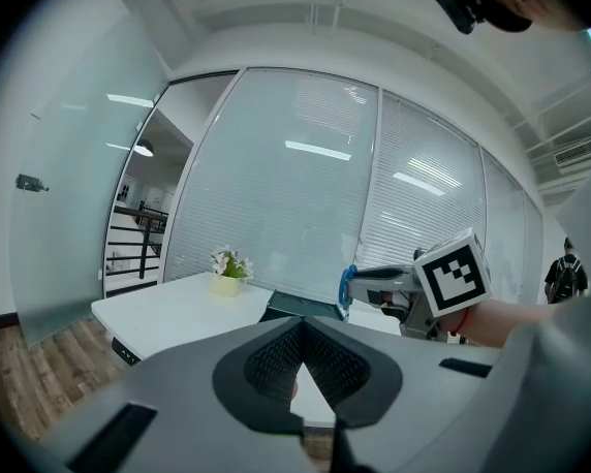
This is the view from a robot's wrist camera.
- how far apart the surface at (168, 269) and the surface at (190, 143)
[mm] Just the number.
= 2179
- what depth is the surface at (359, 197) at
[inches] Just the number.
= 32.7
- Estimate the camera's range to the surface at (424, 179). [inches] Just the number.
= 32.4
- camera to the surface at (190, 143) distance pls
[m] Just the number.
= 2.011
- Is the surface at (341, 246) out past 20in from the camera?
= Yes.
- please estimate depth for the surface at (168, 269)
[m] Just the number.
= 0.876
